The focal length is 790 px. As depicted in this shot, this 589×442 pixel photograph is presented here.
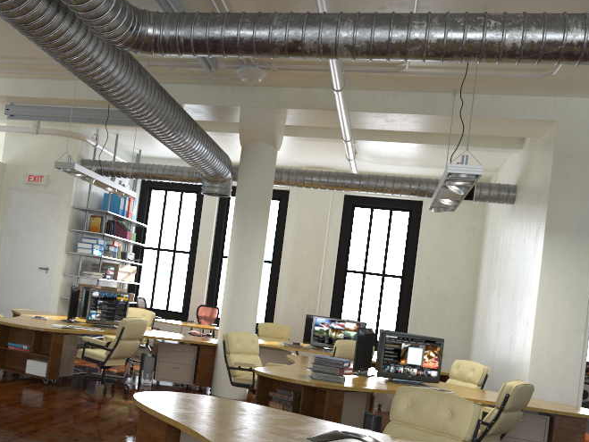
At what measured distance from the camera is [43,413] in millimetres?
7764

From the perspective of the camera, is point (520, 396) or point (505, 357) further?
point (505, 357)

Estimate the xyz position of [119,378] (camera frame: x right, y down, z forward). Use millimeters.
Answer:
(-2547, 2360, 11626)

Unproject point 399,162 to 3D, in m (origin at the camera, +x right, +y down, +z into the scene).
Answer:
(1.93, -1.13, 16.60)

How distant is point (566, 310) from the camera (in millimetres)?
10876

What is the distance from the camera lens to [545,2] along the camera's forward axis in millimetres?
8036

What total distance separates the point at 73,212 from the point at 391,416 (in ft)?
34.7

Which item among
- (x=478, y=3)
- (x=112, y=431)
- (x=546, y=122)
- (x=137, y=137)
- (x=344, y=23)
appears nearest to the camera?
(x=344, y=23)

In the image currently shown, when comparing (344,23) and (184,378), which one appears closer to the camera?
(344,23)

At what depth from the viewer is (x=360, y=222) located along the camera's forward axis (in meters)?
25.7

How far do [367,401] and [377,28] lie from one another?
5904 millimetres

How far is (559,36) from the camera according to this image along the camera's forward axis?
611cm

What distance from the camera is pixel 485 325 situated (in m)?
15.4

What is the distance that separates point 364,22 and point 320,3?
93cm

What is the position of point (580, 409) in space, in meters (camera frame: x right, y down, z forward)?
(2.97, 2.05, 9.65)

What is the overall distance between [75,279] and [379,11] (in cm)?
942

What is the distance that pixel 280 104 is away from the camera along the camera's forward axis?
1149cm

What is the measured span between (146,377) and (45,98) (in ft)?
15.0

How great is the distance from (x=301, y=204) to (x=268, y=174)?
6.32 meters

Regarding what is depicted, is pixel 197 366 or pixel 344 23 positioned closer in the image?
pixel 344 23

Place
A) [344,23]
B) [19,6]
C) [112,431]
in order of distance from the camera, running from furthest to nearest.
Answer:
[112,431], [344,23], [19,6]

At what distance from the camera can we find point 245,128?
38.2 feet

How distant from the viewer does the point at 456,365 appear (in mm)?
11438
